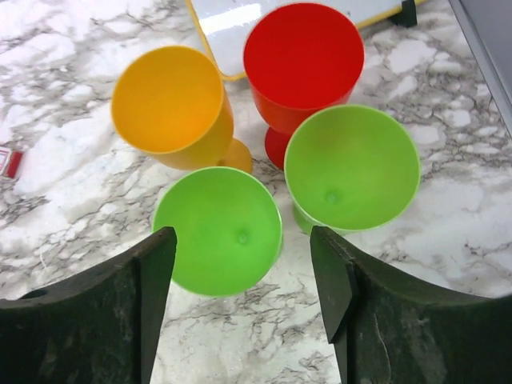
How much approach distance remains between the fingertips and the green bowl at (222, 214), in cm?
7.6
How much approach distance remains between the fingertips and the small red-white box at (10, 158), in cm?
21.1
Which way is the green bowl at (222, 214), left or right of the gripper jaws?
left
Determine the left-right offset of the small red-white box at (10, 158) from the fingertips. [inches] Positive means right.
-12.0
